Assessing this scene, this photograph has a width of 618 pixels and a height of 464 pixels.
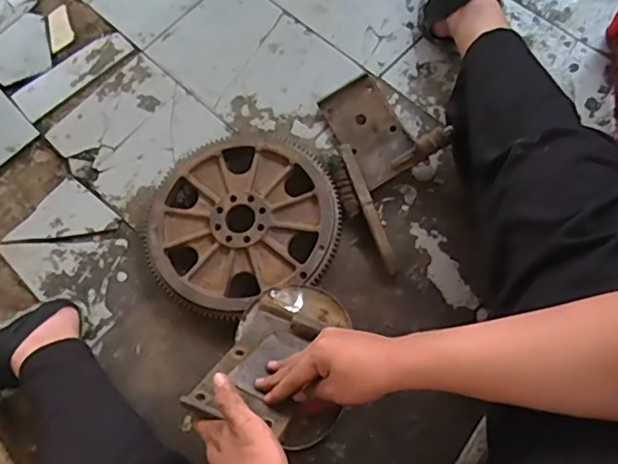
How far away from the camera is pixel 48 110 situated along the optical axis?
1059 mm

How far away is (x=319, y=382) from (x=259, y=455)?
103mm

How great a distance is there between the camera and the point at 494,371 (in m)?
0.52

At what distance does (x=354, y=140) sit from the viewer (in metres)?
0.98

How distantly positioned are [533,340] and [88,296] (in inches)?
27.75

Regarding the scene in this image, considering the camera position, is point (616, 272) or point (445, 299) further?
point (445, 299)

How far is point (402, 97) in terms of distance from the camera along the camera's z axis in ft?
3.26

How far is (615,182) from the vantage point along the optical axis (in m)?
0.61

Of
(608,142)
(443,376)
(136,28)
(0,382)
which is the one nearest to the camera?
(443,376)

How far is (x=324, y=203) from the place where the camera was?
910 mm

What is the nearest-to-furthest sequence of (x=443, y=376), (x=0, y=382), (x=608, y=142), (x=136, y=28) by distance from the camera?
(x=443, y=376) < (x=608, y=142) < (x=0, y=382) < (x=136, y=28)

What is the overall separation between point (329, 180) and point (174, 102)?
0.34 m

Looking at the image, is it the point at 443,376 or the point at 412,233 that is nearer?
the point at 443,376

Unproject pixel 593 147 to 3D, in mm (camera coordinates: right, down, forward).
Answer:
(324, -96, 655)

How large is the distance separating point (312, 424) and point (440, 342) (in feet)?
1.15

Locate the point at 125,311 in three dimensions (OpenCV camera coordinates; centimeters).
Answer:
(-29.4, 12.7, 91.9)

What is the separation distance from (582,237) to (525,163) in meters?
0.14

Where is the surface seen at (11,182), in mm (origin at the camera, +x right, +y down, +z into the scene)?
(-528, -87, 1018)

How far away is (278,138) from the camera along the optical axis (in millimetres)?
979

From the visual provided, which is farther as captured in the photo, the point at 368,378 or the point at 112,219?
the point at 112,219

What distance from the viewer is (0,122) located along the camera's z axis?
1.05 meters

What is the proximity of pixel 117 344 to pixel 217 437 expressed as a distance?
413mm

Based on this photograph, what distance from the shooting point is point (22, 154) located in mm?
1036
